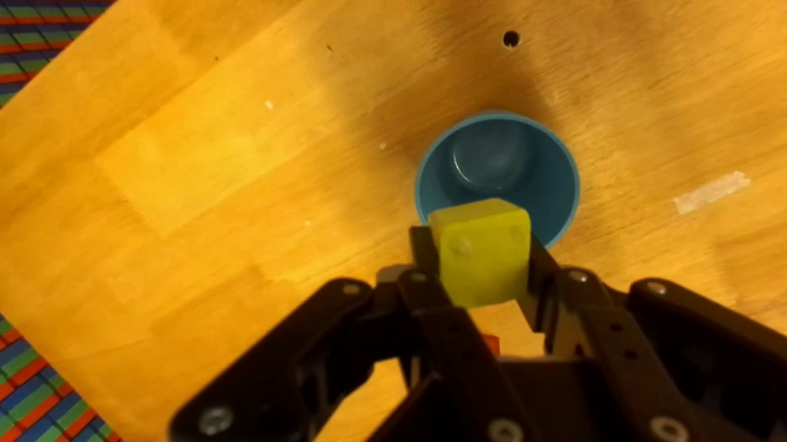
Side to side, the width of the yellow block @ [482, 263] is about 29 mm.
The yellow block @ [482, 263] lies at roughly 144 mm from the camera.
